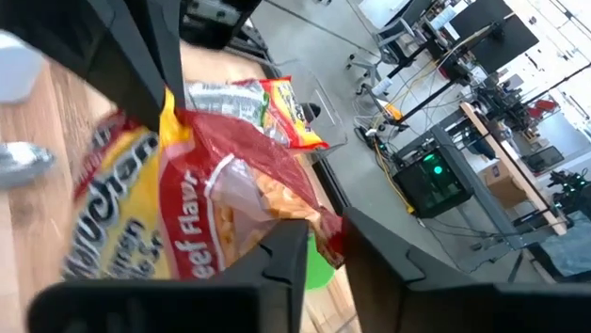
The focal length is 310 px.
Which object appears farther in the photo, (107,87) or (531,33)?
(531,33)

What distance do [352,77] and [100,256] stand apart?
13.084 ft

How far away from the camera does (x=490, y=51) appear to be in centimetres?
276.9

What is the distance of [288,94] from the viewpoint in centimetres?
45.2

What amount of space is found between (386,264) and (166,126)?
3.31 inches

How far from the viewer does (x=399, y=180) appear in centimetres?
296.1

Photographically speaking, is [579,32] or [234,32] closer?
[234,32]

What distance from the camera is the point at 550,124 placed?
318.3 cm

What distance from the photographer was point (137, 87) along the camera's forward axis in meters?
0.11

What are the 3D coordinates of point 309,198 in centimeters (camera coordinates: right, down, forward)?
(0.5, 1.1, 10.6)

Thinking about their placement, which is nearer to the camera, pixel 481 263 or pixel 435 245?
pixel 435 245

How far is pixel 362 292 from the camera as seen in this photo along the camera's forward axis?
0.08 metres

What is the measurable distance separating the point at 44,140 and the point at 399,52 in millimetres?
3778

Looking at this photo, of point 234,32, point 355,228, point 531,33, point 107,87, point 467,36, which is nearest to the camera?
point 355,228

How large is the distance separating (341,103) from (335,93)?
15.0 centimetres

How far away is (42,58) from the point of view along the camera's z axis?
269 millimetres

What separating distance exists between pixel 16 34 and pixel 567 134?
4236 millimetres

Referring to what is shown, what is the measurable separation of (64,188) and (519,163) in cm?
319.0

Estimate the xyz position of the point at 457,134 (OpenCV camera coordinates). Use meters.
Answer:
(1.614, -0.323, 3.011)

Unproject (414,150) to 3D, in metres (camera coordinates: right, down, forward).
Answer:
(1.211, -0.168, 3.094)

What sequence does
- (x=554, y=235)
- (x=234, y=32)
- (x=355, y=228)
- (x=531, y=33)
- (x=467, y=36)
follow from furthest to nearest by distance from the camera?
(x=467, y=36)
(x=531, y=33)
(x=554, y=235)
(x=234, y=32)
(x=355, y=228)

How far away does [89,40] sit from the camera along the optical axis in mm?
109

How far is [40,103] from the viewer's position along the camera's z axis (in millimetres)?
303
